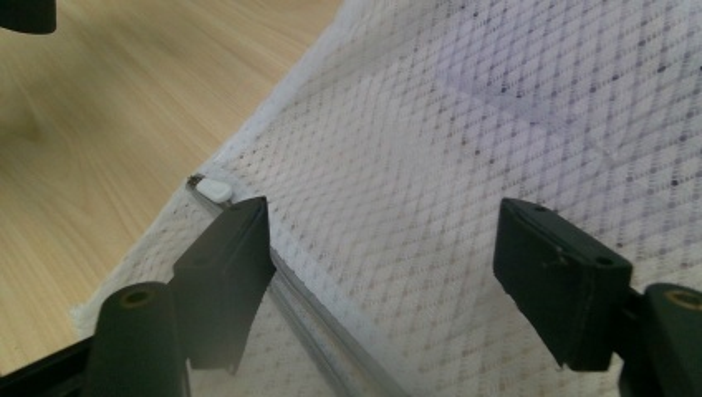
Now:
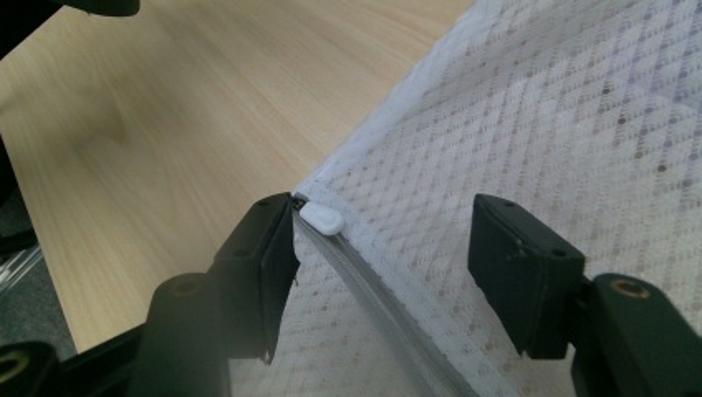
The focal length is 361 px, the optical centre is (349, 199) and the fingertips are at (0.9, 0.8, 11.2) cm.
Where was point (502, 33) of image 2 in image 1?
[361, 35]
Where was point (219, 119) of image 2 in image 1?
[131, 117]
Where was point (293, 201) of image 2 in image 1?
[192, 178]
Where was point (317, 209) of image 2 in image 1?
[211, 183]
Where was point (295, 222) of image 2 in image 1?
[194, 197]
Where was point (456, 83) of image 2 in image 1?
[321, 81]
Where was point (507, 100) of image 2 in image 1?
[359, 93]
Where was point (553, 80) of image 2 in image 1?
[390, 78]
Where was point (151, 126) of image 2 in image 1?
[65, 125]
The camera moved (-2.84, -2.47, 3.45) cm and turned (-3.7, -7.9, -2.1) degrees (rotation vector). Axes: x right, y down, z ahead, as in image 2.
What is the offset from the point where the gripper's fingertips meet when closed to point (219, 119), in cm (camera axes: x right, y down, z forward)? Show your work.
Same point in image 1: (131, 117)
Lens distortion: small
Corrected for the turn = (131, 117) rotated by (3.7, 7.9, 2.1) degrees = (194, 92)
Shift in y = 92 - 119 = -27 px
Pixels from centre = 92 - 199 = -107 px
Depth = (focal length * move down - pixels from centre * move ahead) / shift = (361 * (-2.47) - (-107) * 3.45) / (-27) = (-891.67 - (-369.15)) / (-27) = -522.52 / (-27) = 19.4 cm
Right of the camera = (x - centre x) * depth / focal length = (219 - 349) * 19.4 / 361 = -7.0 cm
Down from the camera = (y - centre y) * depth / focal length = (119 - 199) * 19.4 / 361 = -4.3 cm
Offset = (right, down, depth) - fingertips = (-7.0, -4.3, 19.4) - (0.9, 0.8, 11.2) = (-7.9, -5.1, 8.2) cm
Between the fingers? no
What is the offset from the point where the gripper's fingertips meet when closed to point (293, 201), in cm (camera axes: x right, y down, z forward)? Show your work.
Same point in image 1: (192, 178)
Lens distortion: small
Corrected for the turn = (192, 178) rotated by (3.7, 7.9, 2.1) degrees = (249, 151)
Shift in y = 151 - 201 = -50 px
Pixels from centre = 151 - 199 = -48 px
Depth = (focal length * move down - pixels from centre * move ahead) / shift = (361 * (-2.47) - (-48) * 3.45) / (-50) = (-891.67 - (-165.6)) / (-50) = -726.07 / (-50) = 14.5 cm
Right of the camera = (x - centre x) * depth / focal length = (293 - 349) * 14.5 / 361 = -2.2 cm
Down from the camera = (y - centre y) * depth / focal length = (201 - 199) * 14.5 / 361 = 0.1 cm
Offset = (right, down, depth) - fingertips = (-2.2, 0.1, 14.5) - (0.9, 0.8, 11.2) = (-3.1, -0.7, 3.3) cm
Between the fingers? no
